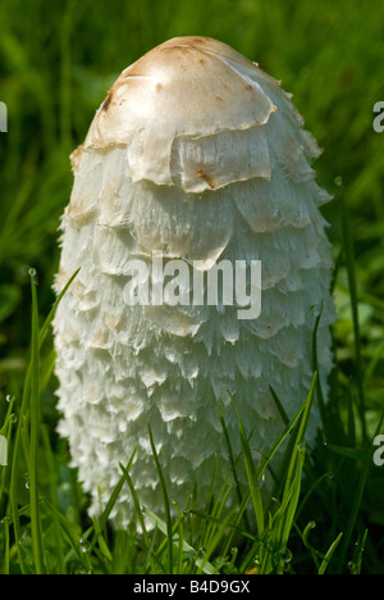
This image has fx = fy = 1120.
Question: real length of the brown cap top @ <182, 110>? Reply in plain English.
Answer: Approximately 45 millimetres.

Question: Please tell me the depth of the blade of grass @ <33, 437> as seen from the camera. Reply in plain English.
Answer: The camera is 229 millimetres from the blade of grass @ <33, 437>.

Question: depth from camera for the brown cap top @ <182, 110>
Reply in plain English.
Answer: Close to 233 millimetres.

